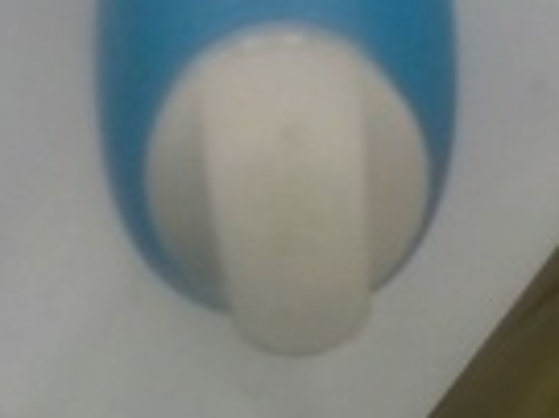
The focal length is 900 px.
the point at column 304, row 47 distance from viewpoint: 4 inches
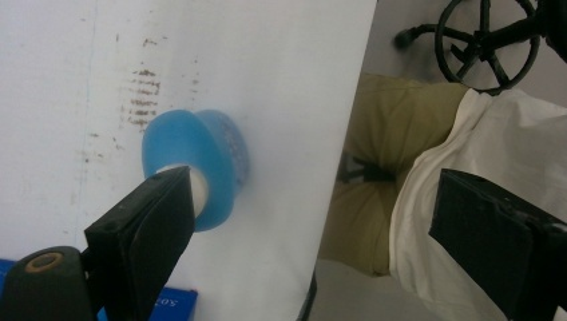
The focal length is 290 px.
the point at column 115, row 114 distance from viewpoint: 13 inches
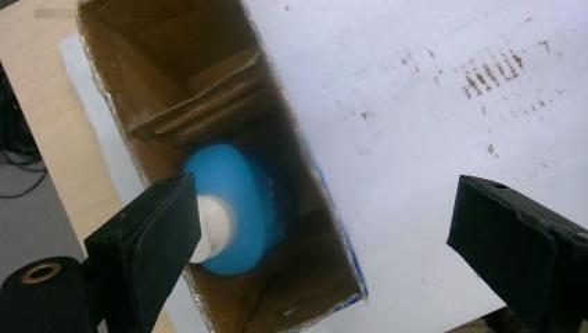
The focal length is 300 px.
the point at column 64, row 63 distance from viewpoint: 15 inches
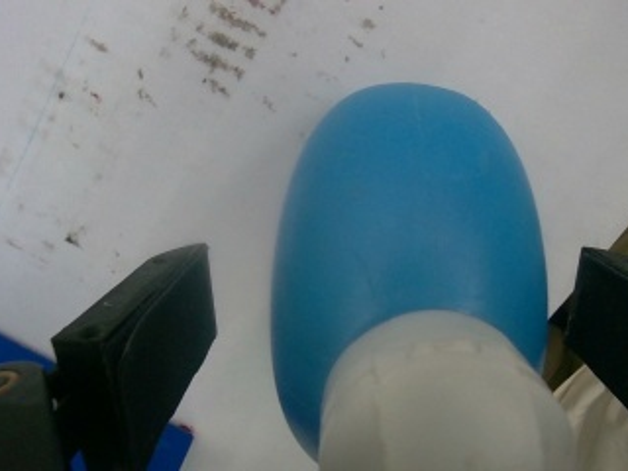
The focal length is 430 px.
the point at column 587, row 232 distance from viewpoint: 9 inches
